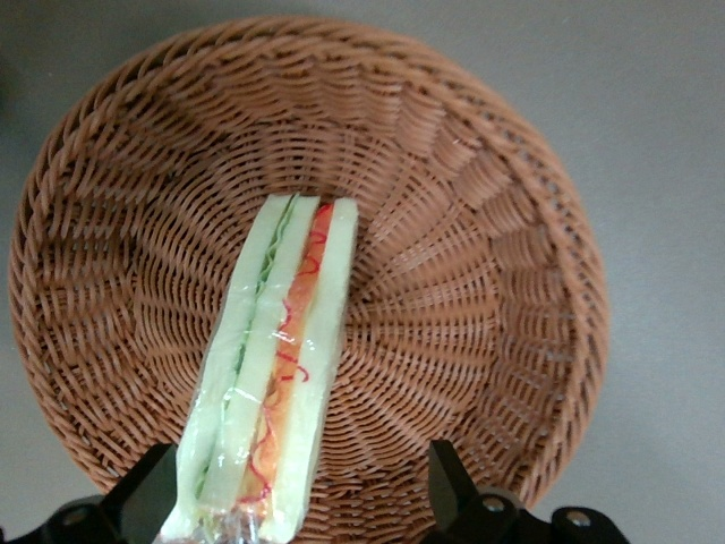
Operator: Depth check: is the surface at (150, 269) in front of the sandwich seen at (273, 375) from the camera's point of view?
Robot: No
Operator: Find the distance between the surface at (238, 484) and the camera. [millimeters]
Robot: 157
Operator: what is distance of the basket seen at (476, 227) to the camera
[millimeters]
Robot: 233
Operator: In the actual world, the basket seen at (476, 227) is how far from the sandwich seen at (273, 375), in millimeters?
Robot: 130
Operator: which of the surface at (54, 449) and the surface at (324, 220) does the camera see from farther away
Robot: surface at (54, 449)
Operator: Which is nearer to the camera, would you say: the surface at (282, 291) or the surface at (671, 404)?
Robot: surface at (282, 291)
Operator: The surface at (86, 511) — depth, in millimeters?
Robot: 99
